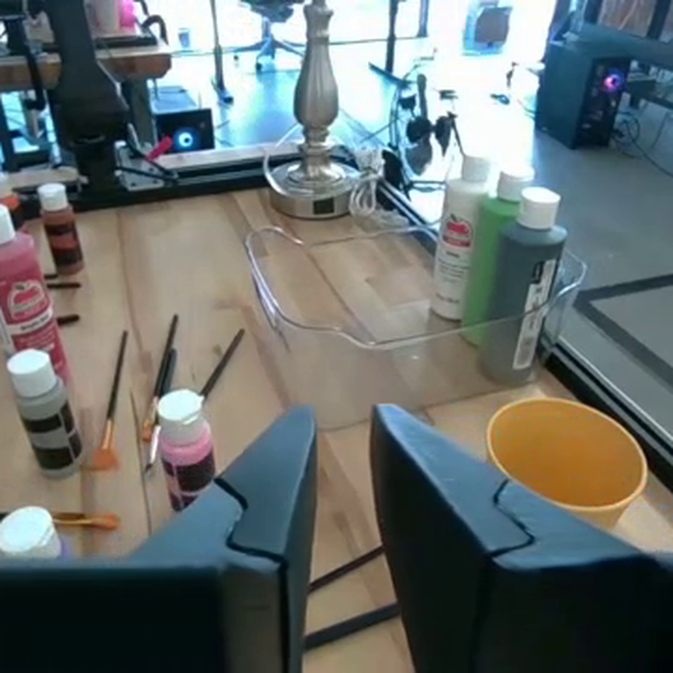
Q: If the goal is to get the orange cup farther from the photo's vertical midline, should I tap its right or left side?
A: left
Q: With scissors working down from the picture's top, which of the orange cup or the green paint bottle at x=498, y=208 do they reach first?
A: the green paint bottle
